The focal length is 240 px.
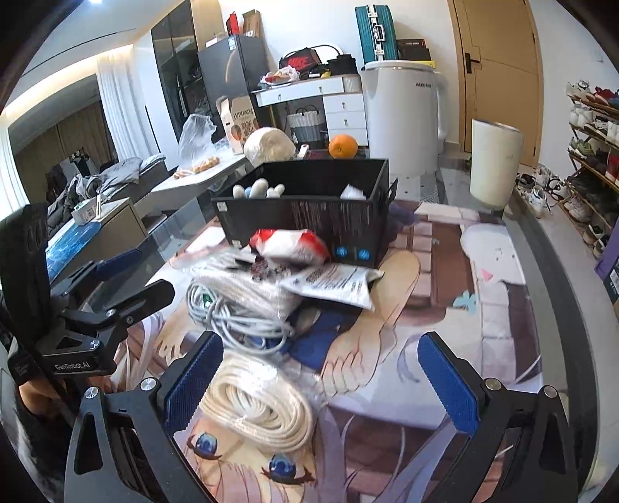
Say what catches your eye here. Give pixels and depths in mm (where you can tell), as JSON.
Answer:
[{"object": "red-and-white pouch", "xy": [290, 244], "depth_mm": 182}, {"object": "grey cable coil", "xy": [232, 313]}, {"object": "bagged cream rope coil", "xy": [263, 406]}, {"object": "white plush toy", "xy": [257, 190], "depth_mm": 219}, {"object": "black box", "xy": [310, 217], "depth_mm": 207}]

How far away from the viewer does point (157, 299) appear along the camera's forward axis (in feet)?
0.418

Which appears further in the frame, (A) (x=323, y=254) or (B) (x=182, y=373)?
(A) (x=323, y=254)

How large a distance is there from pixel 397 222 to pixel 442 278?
0.340 feet

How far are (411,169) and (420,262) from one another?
0.259 meters

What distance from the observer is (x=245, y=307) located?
0.561 feet

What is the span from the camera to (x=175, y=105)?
197.2 centimetres

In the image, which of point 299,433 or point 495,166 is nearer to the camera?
point 299,433

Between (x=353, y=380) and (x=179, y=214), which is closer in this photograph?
(x=353, y=380)

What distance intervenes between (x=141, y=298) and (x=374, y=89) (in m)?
0.446

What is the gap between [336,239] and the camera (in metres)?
0.214

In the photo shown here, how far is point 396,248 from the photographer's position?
9.63 inches

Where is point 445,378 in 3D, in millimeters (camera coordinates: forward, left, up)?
(77, -49, -43)

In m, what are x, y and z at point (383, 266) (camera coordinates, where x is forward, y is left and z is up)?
(0.227, -0.061, 0.002)

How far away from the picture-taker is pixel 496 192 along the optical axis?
262 mm

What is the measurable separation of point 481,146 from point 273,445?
0.391 meters

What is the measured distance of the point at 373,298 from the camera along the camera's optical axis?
0.200 meters

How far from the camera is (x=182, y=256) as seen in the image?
29.5 centimetres
